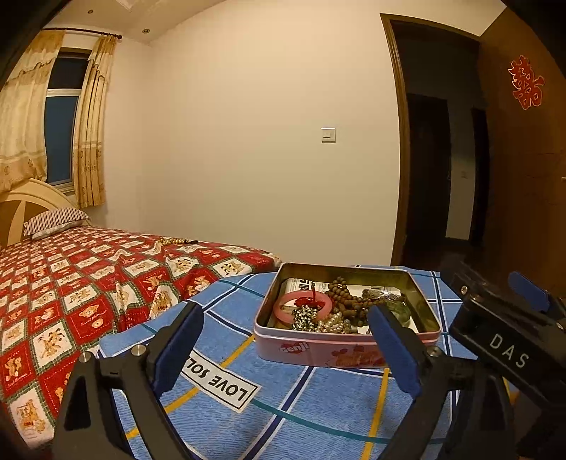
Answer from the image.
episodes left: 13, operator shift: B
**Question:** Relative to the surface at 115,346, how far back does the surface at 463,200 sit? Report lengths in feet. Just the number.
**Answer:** 6.7

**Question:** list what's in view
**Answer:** A bed with a red patterned cover and a pillow, curtains, a window, a wall switch, an open brown door with a red decoration, a blue striped cloth, an open pink tin of beads and trinkets, and black gripper parts.

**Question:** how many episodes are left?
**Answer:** There are 13 episodes left.

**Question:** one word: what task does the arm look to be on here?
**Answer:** Picking

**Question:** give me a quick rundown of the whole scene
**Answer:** Bedroom with a red patterned bedspread on the left and pale curtains by a window. An open container of beads and small trinkets sits on a blue striped cloth between the gripper fingers. Behind it are a plain light wall with a switch and an open doorway into a dark area.

